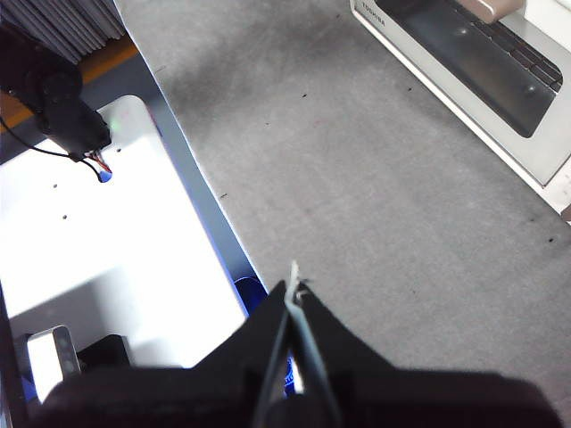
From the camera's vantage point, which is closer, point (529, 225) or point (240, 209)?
point (529, 225)

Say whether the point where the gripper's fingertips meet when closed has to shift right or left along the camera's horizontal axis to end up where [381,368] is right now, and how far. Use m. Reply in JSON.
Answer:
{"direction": "right", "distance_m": 0.017}

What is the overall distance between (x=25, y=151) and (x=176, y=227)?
10.77 inches

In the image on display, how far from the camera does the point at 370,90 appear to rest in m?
0.471

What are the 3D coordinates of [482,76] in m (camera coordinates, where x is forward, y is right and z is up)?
(0.388, 0.182, 0.131)

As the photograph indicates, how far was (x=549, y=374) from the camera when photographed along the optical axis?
0.337m

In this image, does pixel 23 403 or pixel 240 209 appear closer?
pixel 23 403

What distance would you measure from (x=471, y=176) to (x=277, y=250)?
212 mm

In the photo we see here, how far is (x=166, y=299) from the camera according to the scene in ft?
1.391

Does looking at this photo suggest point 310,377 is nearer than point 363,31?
Yes

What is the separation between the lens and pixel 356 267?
40.2cm

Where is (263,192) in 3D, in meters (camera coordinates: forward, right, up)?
(0.452, -0.033, 0.023)

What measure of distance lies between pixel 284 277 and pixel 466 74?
0.267 m

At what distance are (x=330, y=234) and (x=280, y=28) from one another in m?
0.293

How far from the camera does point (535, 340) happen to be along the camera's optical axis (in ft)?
1.143

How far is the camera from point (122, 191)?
1.594ft

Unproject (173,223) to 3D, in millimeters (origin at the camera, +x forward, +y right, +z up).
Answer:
(457, -135, -12)

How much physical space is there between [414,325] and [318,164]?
19.5cm

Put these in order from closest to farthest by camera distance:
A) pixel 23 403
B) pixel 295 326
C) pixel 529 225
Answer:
pixel 295 326, pixel 23 403, pixel 529 225

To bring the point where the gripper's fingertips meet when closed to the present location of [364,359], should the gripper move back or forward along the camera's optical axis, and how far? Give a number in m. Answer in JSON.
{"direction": "back", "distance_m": 0.051}

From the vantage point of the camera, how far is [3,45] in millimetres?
367

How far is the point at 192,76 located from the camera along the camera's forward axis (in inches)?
21.02

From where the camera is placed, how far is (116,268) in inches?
17.66

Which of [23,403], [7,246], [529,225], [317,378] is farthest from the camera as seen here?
[7,246]

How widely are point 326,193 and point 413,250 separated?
0.355 ft

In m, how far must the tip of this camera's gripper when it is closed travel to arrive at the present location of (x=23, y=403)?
0.280

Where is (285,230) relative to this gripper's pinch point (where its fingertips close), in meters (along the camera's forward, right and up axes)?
(0.297, -0.007, 0.007)
